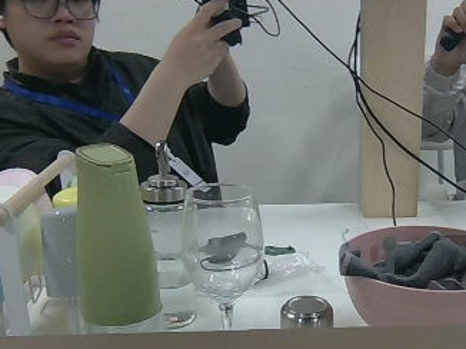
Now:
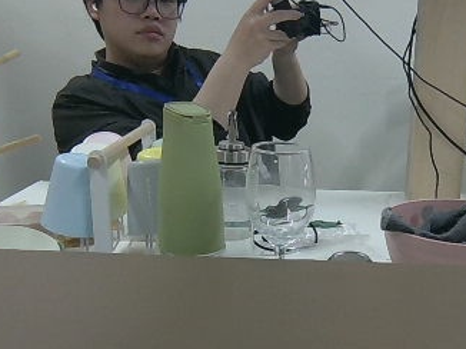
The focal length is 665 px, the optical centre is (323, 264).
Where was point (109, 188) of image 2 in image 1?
[21, 241]
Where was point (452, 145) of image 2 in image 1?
[407, 154]
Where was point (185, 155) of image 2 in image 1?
[105, 209]
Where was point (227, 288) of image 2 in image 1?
out of view
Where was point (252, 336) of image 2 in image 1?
out of view
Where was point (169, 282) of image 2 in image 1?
out of view
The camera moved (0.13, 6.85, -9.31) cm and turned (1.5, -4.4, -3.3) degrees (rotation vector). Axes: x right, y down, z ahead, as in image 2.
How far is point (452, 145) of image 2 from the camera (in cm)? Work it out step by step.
Same point in image 1: (407, 154)
Lens distortion: small
With the camera's turn undone = (407, 154) rotated by (-1.5, 4.4, 3.3) degrees = (465, 177)
Disparity in y = 177 - 145 = 32 px
Pixels from centre = 177 - 264 = -87 px
Depth = (focal length * move down - pixels from centre * move ahead) / disparity = (665 * 6.85 - (-87) * (-9.31)) / 32 = (4555.25 - 809.97) / 32 = 3745.28 / 32 = 117.0 cm
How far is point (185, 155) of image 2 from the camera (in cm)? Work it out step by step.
Same point in image 1: (105, 209)
Lens distortion: small
With the camera's turn undone = (105, 209) rotated by (-1.5, 4.4, 3.3) degrees = (164, 217)
Disparity in y = 217 - 155 = 62 px
Pixels from centre = 217 - 264 = -47 px
Depth = (focal length * move down - pixels from centre * move ahead) / disparity = (665 * 6.85 - (-47) * (-9.31)) / 62 = (4555.25 - 437.57) / 62 = 4117.68 / 62 = 66.4 cm
